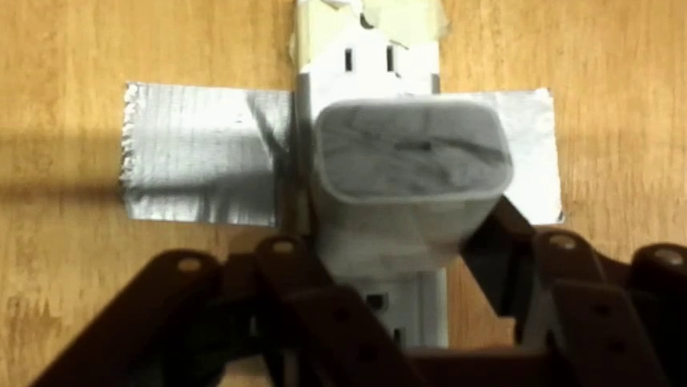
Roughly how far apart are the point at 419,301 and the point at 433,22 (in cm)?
8.8

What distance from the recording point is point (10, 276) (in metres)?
0.195

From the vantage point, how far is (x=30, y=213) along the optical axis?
0.197 m

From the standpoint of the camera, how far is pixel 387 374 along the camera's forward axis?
0.261 feet

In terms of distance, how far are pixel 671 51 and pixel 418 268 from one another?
0.444ft

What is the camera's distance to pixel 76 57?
202 mm

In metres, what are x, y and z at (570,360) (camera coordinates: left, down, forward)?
(-0.033, 0.024, 0.088)

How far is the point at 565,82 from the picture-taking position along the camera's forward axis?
0.722 ft

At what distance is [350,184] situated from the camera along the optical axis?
13.3 centimetres

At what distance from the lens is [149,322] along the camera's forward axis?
96 mm

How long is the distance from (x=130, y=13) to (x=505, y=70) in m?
0.137

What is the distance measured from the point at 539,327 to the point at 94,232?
0.149m

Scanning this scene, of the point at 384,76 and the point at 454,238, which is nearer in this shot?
the point at 454,238

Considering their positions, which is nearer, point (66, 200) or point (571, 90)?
point (66, 200)

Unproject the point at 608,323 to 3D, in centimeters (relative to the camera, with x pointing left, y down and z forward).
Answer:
(-4.2, 2.1, 9.7)

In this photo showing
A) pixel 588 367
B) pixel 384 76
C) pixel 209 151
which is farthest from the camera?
pixel 209 151

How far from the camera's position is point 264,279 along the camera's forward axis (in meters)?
0.112

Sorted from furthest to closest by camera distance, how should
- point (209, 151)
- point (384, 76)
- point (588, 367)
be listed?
point (209, 151) → point (384, 76) → point (588, 367)

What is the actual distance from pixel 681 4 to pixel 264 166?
0.164m

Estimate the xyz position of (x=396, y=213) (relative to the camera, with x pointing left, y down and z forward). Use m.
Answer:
(-0.012, 0.005, 0.136)

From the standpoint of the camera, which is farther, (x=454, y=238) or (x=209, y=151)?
(x=209, y=151)

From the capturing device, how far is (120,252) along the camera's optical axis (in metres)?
0.200

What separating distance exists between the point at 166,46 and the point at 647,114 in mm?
175
